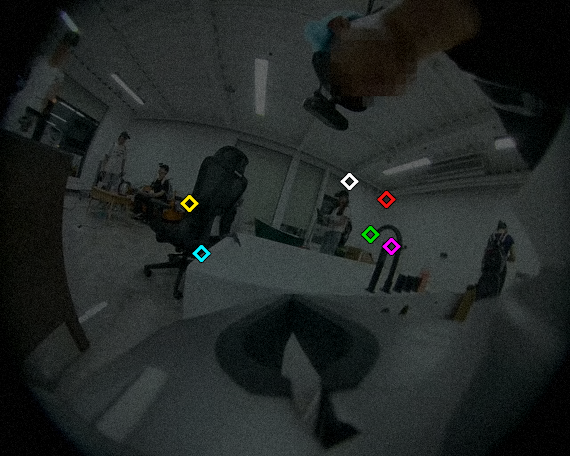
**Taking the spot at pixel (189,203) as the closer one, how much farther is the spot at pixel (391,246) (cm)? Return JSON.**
{"answer_cm": 251.9}

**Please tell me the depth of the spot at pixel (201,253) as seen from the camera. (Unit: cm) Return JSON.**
{"answer_cm": 82.6}

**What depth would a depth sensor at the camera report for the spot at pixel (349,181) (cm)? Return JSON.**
{"answer_cm": 361.6}

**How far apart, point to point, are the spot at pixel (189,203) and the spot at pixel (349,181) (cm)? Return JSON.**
{"answer_cm": 396.2}

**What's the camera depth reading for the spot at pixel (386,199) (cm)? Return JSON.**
{"answer_cm": 377.9}

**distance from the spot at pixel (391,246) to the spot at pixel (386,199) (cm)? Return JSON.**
{"answer_cm": 155.9}

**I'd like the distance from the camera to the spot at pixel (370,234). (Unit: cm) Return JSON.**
{"answer_cm": 380.8}

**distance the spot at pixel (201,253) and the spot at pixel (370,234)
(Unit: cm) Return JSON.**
{"answer_cm": 435.6}

